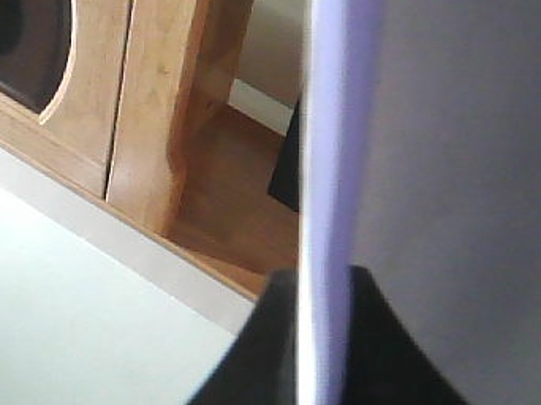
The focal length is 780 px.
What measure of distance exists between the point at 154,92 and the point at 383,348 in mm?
652

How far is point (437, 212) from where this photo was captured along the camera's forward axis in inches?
12.61

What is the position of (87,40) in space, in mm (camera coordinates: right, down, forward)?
(-168, -150, 723)

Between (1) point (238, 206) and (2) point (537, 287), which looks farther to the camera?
(1) point (238, 206)

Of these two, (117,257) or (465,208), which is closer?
(465,208)

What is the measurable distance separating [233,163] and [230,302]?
168mm

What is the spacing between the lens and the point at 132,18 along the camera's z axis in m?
0.679

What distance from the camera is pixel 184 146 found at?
2.561 feet

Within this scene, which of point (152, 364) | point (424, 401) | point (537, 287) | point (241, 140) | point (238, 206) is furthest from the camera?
point (152, 364)

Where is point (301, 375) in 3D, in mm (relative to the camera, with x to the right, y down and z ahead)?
(4, 23, 106)

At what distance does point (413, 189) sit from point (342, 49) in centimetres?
22.2

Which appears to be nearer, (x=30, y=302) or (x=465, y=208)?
(x=465, y=208)

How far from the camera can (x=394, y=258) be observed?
0.986 feet

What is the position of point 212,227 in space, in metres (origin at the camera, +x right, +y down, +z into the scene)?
(-0.063, 0.027, 0.876)

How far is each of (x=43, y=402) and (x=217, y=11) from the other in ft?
2.656

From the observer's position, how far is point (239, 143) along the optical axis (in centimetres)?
96.0

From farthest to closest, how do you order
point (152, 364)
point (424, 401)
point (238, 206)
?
point (152, 364) > point (238, 206) > point (424, 401)

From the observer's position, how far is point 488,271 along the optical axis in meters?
0.323

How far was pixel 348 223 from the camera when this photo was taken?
96 millimetres

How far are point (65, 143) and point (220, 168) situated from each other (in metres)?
0.182

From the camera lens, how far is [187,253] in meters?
0.861

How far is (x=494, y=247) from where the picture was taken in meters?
0.325

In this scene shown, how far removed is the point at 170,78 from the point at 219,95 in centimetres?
19.5
